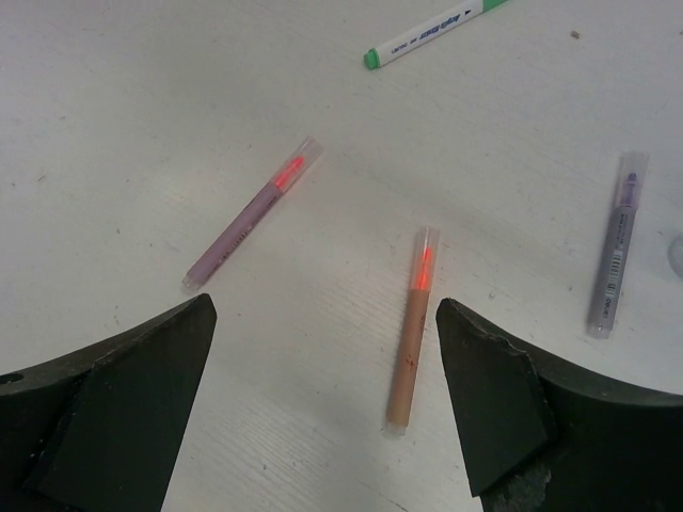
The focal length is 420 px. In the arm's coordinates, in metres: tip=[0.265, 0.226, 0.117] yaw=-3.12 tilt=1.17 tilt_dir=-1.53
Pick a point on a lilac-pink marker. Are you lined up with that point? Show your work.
Lilac-pink marker: at (251, 212)
Going straight down, the gripper lands at: (337, 337)
Gap right in the image ≈ -0.052 m
Gap up in the image ≈ 0.073 m
Image right, in the arm's axes = (cos(yaw), sin(yaw)) = (cos(-3.12), sin(-3.12)) = (-1.000, -0.022)
Image up, in the arm's axes = (-sin(yaw), cos(yaw)) = (0.022, -1.000)
Move = gap right × image right + gap up × image up = -0.052 × (-1.000, -0.022) + 0.073 × (0.022, -1.000) = (0.054, -0.072) m
New position = tip + move = (0.265, 0.226) + (0.054, -0.072) = (0.319, 0.154) m
Distance to move = √(0.054² + (-0.072)²) = 0.090 m
Lined up (within 0.02 m)? 0.090 ≥ 0.02, so no
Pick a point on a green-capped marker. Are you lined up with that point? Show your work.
Green-capped marker: at (427, 26)
Going straight down, the gripper lands at: (337, 337)
Gap right in the image ≈ 0.061 m
Gap up in the image ≈ 0.209 m
Image right, in the arm's axes = (cos(yaw), sin(yaw)) = (cos(-3.12), sin(-3.12)) = (-1.000, -0.022)
Image up, in the arm's axes = (-sin(yaw), cos(yaw)) = (0.022, -1.000)
Move = gap right × image right + gap up × image up = 0.061 × (-1.000, -0.022) + 0.209 × (0.022, -1.000) = (-0.056, -0.210) m
New position = tip + move = (0.265, 0.226) + (-0.056, -0.210) = (0.209, 0.016) m
Distance to move = √((-0.056)² + (-0.210)²) = 0.217 m
Lined up (within 0.02 m)? 0.217 ≥ 0.02, so no
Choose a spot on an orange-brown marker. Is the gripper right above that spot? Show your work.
Orange-brown marker: at (411, 347)
Going straight down, the gripper lands at: (337, 337)
Gap right in the image ≈ 0.042 m
Gap up in the image ≈ -0.006 m
Image right, in the arm's axes = (cos(yaw), sin(yaw)) = (cos(-3.12), sin(-3.12)) = (-1.000, -0.022)
Image up, in the arm's axes = (-sin(yaw), cos(yaw)) = (0.022, -1.000)
Move = gap right × image right + gap up × image up = 0.042 × (-1.000, -0.022) + (-0.006) × (0.022, -1.000) = (-0.042, 0.005) m
New position = tip + move = (0.265, 0.226) + (-0.042, 0.005) = (0.223, 0.231) m
Distance to move = √((-0.042)² + 0.005²) = 0.042 m
Lined up (within 0.02 m)? 0.042 ≥ 0.02, so no
